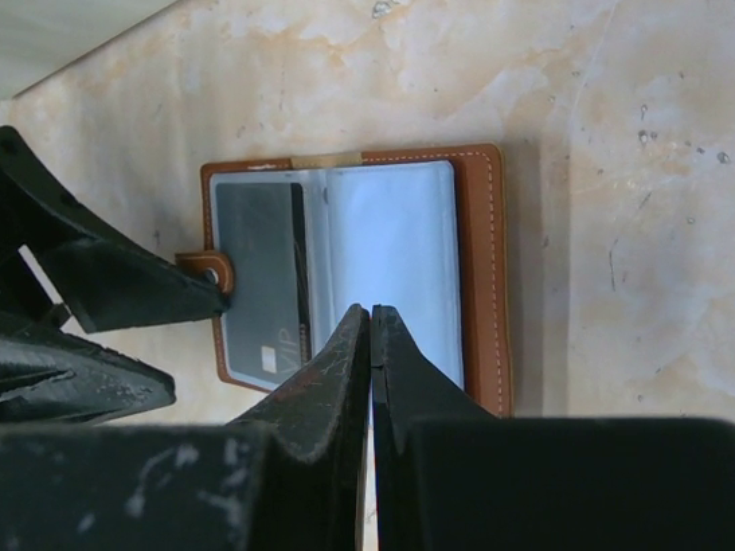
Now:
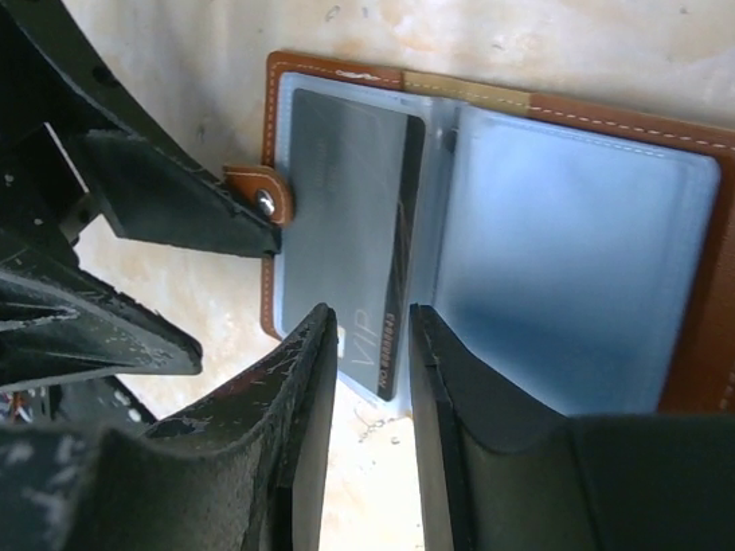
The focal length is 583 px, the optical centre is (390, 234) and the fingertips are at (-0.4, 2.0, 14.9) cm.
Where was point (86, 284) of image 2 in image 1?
[80, 344]
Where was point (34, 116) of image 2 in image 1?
[16, 240]
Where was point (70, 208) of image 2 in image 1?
[43, 317]
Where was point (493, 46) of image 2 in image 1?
[341, 131]
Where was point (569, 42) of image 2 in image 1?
[381, 120]
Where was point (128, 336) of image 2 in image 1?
[115, 380]
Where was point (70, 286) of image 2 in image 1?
[68, 347]
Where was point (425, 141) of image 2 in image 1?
[304, 197]
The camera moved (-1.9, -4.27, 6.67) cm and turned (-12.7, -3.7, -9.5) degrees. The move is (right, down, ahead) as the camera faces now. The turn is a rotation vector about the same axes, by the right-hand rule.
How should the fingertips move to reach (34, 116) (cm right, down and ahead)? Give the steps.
Same point in image 1: (16, 240)
Lens distortion: small
With the camera's turn undone = (16, 240) rotated by (12.7, 3.7, 9.5) degrees = (70, 52)
Parallax in y = 52 - 116 = -64 px
Pixels from centre = 52 - 234 = -182 px
Depth = (focal length · move down - pixels from centre · move ahead) / parallax = (583 · (-4.27) - (-182) · 6.67) / (-64) = (-2489.41 - (-1213.94)) / (-64) = -1275.47 / (-64) = 19.9 cm
Right of the camera ≈ -12.3 cm
Down from the camera ≈ -4.1 cm
Offset = (right, down, depth) - fingertips = (-12.3, -4.1, 19.9) - (-0.4, 2.0, 14.9) = (-11.9, -6.1, 5.0) cm
Is that point where the fingertips would close? no
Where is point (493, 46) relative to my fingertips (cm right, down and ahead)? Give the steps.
Same point in image 1: (341, 131)
Lens distortion: small
With the camera's turn undone = (341, 131) rotated by (12.7, 3.7, 9.5) degrees = (407, -13)
Parallax in x = 407 - 493 = -86 px
Pixels from centre = 407 - 390 = 17 px
Depth = (focal length · move right - pixels from centre · move ahead) / parallax = (583 · (-1.9) - 17 · 6.67) / (-86) = (-1107.7 - 113.39) / (-86) = -1221.09 / (-86) = 14.2 cm
Right of the camera = (x - centre x) · depth / focal length = (493 - 390) · 14.2 / 583 = 2.5 cm
Down from the camera = (y - centre y) · depth / focal length = (46 - 234) · 14.2 / 583 = -4.6 cm
Offset = (right, down, depth) - fingertips = (2.5, -4.6, 14.2) - (-0.4, 2.0, 14.9) = (2.9, -6.6, -0.7) cm
Is that point where the fingertips would close? no
